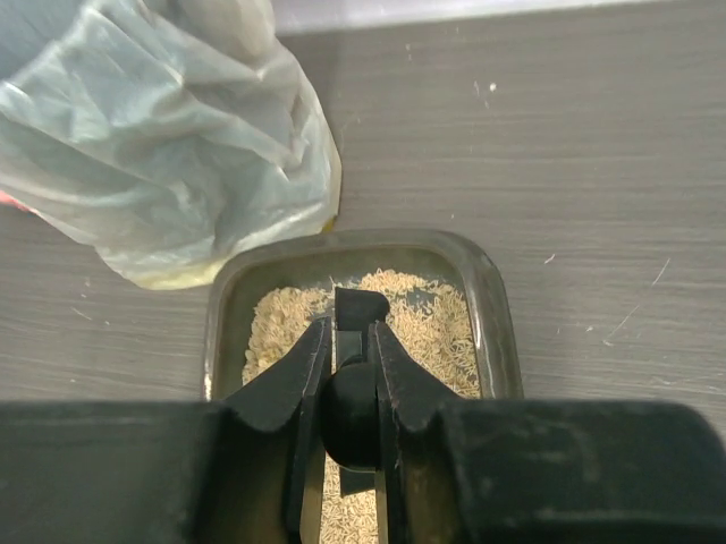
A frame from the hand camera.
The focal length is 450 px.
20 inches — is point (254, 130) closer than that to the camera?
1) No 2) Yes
2)
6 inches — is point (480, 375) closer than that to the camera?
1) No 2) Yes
1)
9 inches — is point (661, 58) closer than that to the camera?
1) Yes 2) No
2)
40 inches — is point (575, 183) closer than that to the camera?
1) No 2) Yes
2)
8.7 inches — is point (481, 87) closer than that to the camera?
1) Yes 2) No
2)
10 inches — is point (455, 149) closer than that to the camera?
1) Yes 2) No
2)
